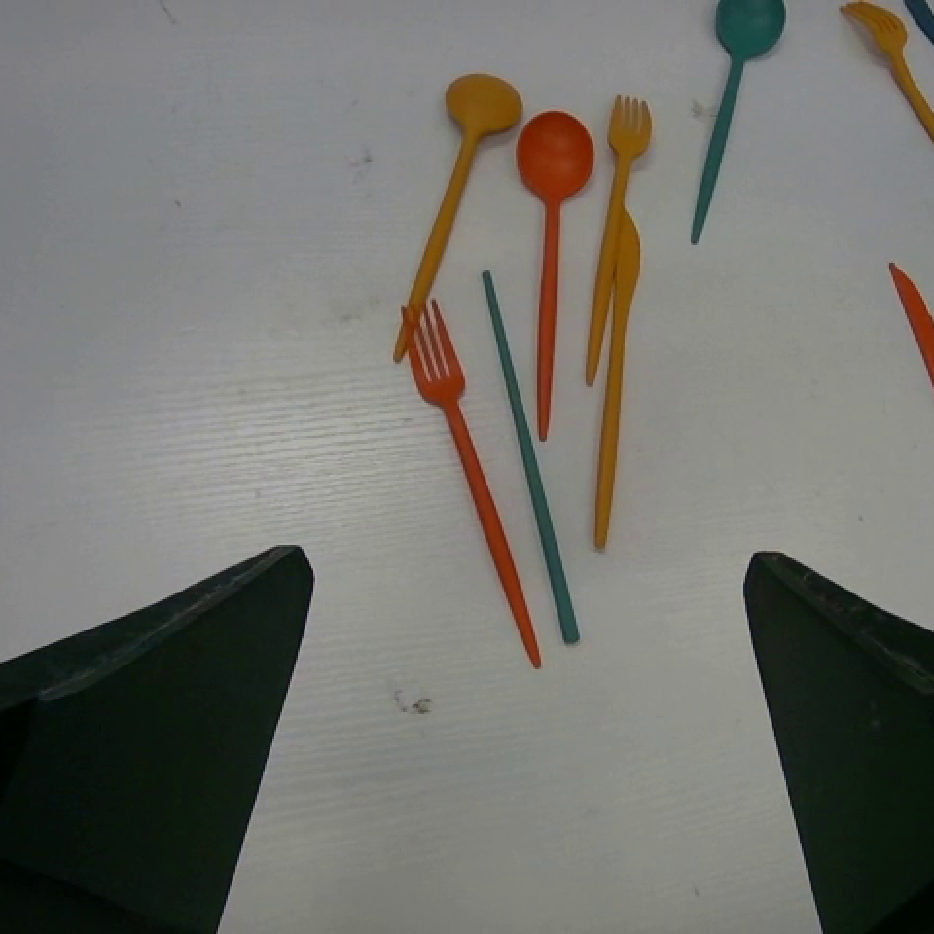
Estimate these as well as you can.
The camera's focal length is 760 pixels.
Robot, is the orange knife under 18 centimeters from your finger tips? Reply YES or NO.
NO
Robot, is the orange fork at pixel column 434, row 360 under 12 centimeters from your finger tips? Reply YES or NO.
NO
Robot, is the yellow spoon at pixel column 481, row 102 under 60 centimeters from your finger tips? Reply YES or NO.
YES
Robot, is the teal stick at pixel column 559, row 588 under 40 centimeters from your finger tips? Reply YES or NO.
YES
